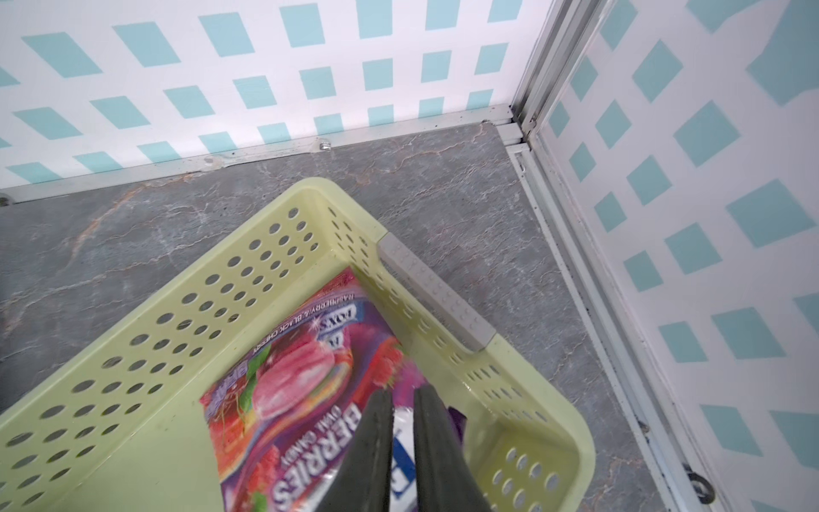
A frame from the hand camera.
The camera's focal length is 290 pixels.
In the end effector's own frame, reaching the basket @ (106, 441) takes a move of 193 mm left, 100 mm down and 50 mm forward.
